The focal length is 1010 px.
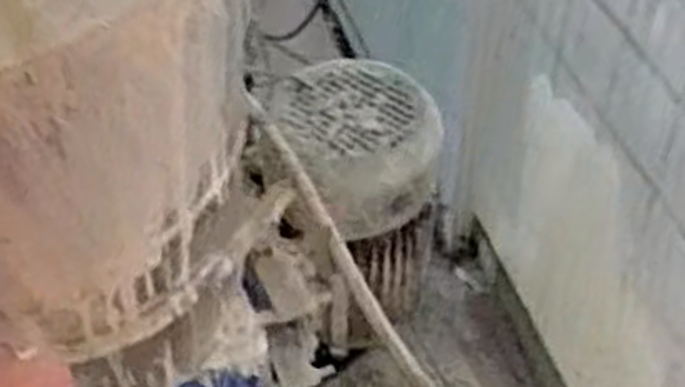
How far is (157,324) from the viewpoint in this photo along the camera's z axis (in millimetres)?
876

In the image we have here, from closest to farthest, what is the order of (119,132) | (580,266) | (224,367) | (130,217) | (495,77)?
1. (119,132)
2. (130,217)
3. (224,367)
4. (580,266)
5. (495,77)

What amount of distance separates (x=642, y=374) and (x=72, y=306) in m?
0.68

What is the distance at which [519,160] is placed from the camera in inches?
56.58

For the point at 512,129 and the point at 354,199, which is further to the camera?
the point at 512,129

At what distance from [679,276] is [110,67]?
642 millimetres

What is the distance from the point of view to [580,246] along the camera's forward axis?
4.165 feet

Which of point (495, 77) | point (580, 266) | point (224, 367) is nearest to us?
point (224, 367)

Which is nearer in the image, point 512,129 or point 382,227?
point 382,227

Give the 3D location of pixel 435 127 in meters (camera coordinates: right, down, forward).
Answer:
(0.096, -0.068, 1.069)

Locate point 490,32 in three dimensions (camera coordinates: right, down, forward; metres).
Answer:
(0.196, -0.214, 1.386)

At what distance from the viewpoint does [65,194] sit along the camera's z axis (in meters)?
0.69

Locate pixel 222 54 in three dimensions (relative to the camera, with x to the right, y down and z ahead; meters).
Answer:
(-0.088, -0.101, 0.735)

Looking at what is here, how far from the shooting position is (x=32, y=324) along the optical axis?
0.77 m

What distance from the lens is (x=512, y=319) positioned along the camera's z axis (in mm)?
1451

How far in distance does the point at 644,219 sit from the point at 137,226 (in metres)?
0.59

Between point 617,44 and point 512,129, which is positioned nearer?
point 617,44

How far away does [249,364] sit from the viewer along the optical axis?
101.5cm

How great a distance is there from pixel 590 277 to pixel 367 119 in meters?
0.36

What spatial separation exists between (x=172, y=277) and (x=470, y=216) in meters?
0.80

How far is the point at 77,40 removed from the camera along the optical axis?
1.994ft

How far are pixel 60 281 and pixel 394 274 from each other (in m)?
0.52

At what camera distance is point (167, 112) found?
69.8 cm
